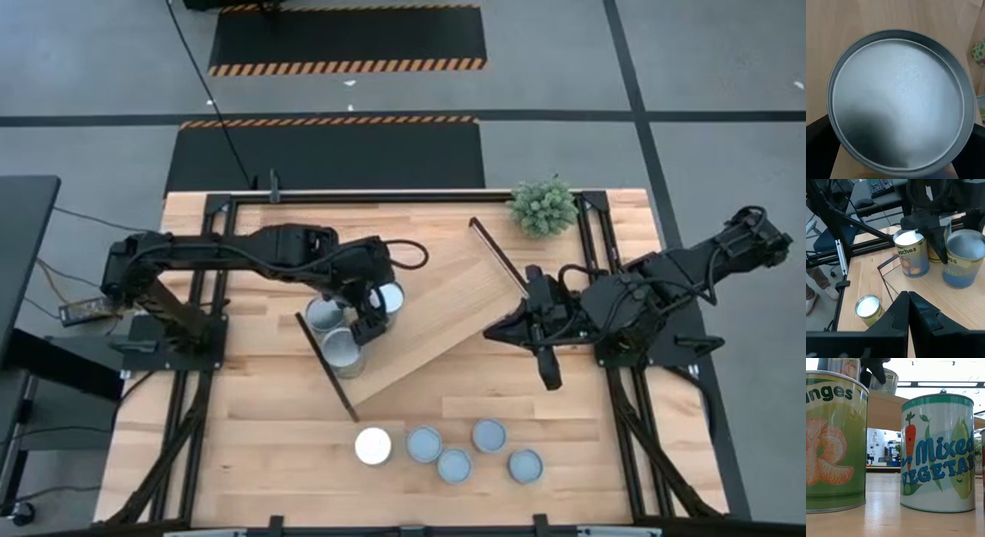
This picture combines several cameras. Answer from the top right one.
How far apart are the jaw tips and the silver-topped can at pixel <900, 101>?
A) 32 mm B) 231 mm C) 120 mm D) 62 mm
A) 32 mm
